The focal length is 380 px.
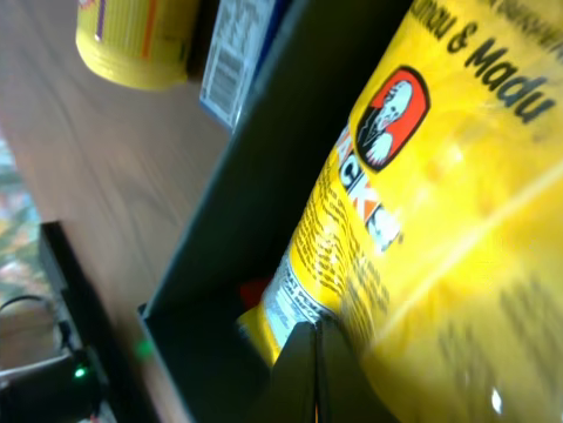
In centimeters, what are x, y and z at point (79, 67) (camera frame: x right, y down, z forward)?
(-18.9, -13.5, 37.0)

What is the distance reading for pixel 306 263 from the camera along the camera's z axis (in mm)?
100

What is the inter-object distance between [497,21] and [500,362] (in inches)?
2.31

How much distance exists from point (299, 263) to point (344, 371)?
0.04m

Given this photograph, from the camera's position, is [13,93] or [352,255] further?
[13,93]

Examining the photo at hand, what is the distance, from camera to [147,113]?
0.28 metres

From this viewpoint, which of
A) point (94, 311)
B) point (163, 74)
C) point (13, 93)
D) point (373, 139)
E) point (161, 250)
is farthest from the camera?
point (13, 93)

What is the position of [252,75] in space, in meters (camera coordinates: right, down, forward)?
(-0.012, -0.058, 0.164)

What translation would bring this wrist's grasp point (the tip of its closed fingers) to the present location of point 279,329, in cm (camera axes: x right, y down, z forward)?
(-0.8, 0.0, 1.8)

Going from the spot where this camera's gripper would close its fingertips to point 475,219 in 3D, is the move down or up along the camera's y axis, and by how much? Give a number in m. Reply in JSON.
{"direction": "up", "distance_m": 0.033}

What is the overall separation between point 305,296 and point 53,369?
1.227 feet

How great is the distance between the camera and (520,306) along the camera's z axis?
0.06m

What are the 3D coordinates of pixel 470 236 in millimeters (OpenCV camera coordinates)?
(33, 4, 64)

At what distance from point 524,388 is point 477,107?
0.159 ft

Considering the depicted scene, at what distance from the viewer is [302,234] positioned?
4.03 inches

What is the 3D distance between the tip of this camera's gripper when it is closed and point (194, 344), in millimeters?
63

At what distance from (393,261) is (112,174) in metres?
0.33

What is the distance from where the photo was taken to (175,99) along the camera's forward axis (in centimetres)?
25.4

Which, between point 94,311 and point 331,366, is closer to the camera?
point 331,366

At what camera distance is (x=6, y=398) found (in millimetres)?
347

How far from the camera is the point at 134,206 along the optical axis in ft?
1.06

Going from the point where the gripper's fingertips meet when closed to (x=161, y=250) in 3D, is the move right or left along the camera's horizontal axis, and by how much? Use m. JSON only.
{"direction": "left", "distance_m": 0.099}

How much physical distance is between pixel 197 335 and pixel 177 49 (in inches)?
5.92

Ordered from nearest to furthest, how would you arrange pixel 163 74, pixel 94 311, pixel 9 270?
pixel 163 74 < pixel 94 311 < pixel 9 270

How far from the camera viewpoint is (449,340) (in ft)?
0.23

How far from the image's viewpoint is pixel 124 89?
306 millimetres

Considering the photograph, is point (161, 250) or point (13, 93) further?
point (13, 93)
